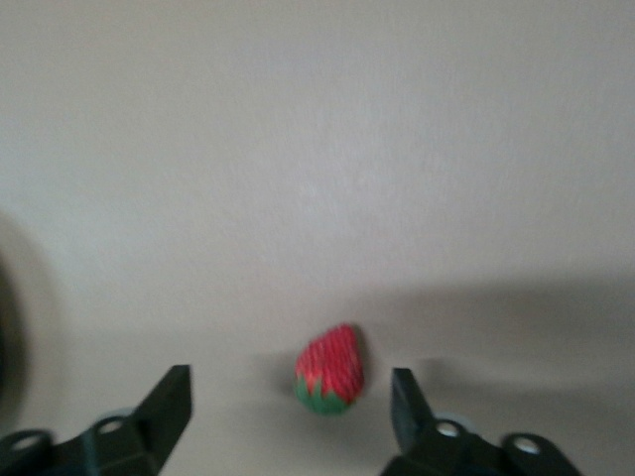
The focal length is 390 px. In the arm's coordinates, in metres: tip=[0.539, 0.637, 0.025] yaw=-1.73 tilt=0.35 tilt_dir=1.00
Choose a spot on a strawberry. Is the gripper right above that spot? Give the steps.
Strawberry: at (329, 371)
Spot straight below the gripper: (305, 369)
Offset right in the image ≈ 0.011 m
Offset up in the image ≈ 0.000 m
Image right, in the arm's axes = (cos(yaw), sin(yaw)) = (cos(-1.73), sin(-1.73)) = (-0.159, -0.987)
Image up, in the arm's axes = (-sin(yaw), cos(yaw)) = (0.987, -0.159)
Move = offset right × image right + offset up × image up = 0.011 × (-0.159, -0.987) + 0.000 × (0.987, -0.159) = (-0.002, -0.011) m
Target = tip + move = (0.539, 0.637) + (-0.002, -0.011) = (0.537, 0.626) m
Length of the move = √((-0.002)² + (-0.011)²) = 0.011 m
Lined up (within 0.02 m)? 0.011 < 0.02, so yes
